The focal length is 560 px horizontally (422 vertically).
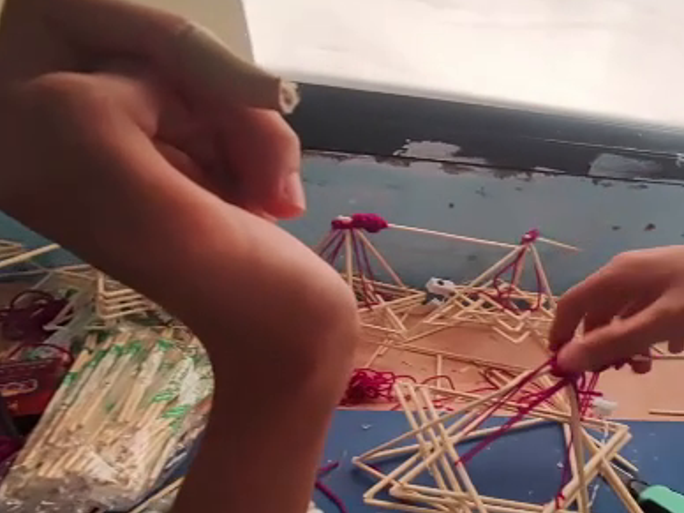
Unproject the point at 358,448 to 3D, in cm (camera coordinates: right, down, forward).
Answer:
(1.2, 19.8, 41.9)

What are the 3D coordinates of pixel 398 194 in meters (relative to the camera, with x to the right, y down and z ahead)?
(0.070, -0.091, 0.674)

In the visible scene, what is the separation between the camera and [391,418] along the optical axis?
455 mm

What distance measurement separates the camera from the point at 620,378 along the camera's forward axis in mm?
535

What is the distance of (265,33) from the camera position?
622mm

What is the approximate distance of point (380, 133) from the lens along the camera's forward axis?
635 mm

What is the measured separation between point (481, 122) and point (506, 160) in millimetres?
58

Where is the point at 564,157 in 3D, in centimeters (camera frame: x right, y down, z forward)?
(25.2, -14.7, 62.9)

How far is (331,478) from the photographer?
39.1cm

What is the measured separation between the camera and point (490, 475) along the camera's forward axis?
1.717ft

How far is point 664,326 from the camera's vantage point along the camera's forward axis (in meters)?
0.225

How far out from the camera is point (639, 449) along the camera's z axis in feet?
1.365

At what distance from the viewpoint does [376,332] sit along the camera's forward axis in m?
0.586
